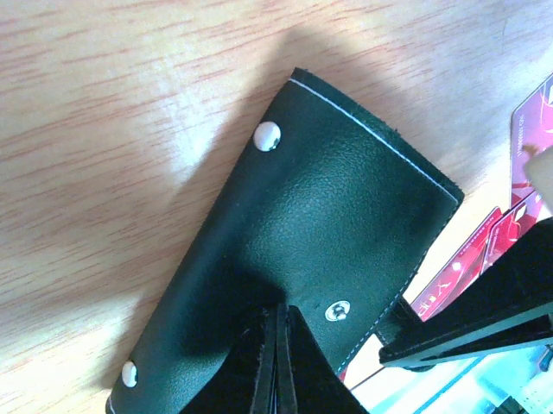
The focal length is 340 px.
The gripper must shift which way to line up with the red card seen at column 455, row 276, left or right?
Right
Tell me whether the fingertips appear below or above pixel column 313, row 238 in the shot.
Below
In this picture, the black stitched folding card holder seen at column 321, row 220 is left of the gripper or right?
Right
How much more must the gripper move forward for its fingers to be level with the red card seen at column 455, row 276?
96 mm
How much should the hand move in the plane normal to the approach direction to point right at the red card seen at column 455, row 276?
109 mm right, 57 mm down
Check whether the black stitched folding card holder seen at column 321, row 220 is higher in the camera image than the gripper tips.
Yes
